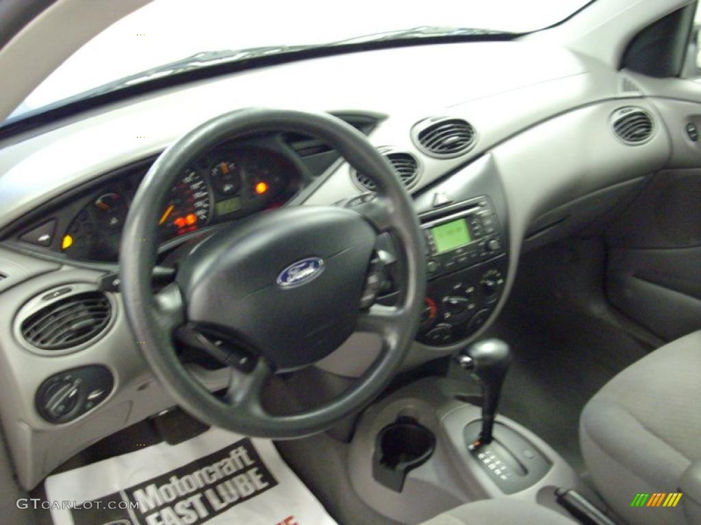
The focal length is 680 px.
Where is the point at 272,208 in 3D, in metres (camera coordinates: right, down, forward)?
(-0.14, -0.10, 1.23)

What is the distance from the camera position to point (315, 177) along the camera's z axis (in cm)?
124

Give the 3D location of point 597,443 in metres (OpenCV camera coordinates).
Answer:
(0.43, 0.32, 1.20)

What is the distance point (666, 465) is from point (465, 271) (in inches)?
19.2

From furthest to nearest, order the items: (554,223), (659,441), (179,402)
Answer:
(554,223)
(659,441)
(179,402)

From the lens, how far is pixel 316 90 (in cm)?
131

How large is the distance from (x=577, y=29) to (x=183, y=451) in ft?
4.63

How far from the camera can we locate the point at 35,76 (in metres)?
0.71

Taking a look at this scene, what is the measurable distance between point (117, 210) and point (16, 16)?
0.47 m

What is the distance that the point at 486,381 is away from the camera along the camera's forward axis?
128 cm

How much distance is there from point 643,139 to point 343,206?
3.15 ft

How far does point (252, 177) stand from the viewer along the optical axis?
118cm

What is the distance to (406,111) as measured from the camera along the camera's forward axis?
138cm

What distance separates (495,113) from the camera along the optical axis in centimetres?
146

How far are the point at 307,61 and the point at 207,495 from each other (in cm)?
94

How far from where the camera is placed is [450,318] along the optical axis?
1384 millimetres

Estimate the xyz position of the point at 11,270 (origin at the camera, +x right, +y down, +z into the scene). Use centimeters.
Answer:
(-49, 1, 100)

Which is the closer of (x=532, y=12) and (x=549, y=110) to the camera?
(x=549, y=110)

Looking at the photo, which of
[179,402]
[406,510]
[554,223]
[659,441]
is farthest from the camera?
[554,223]

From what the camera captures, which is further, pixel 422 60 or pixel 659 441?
pixel 422 60

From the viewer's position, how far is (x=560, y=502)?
125 centimetres

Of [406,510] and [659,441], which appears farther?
[406,510]

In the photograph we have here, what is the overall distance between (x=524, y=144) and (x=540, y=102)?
0.14 m
